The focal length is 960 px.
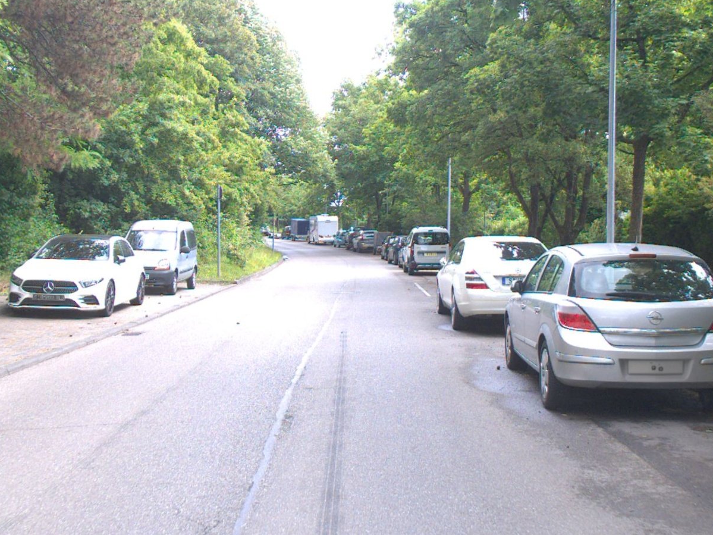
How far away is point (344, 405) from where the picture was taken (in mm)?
8722

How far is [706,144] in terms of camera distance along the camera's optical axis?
1698cm

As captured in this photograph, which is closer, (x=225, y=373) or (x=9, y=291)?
(x=225, y=373)

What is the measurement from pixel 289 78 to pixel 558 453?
5993 cm

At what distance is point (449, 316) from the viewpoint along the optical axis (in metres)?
18.4

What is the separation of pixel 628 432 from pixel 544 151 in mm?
18549

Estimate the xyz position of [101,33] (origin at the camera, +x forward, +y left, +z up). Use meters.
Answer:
(17.09, 4.61, 4.03)

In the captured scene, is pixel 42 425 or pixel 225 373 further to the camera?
pixel 225 373

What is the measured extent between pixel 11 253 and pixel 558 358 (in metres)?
18.5

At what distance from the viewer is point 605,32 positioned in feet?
66.6

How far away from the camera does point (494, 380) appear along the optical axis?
34.2ft

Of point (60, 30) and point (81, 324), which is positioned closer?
point (81, 324)

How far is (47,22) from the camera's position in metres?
17.6

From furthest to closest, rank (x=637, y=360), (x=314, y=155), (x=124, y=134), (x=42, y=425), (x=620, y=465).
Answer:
(x=314, y=155), (x=124, y=134), (x=637, y=360), (x=42, y=425), (x=620, y=465)

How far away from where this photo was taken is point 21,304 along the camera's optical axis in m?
16.8

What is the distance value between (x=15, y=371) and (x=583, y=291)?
6199 mm

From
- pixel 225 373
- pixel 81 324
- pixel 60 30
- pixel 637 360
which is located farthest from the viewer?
pixel 60 30

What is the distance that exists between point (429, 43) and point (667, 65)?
873 centimetres

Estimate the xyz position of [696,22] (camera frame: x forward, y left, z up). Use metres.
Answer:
(18.24, -6.45, 4.42)

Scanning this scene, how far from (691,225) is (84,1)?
23.6 m

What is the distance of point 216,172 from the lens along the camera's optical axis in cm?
3275

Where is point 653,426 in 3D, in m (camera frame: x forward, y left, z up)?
(7.86, -2.39, -1.22)

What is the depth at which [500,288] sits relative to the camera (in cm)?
1515
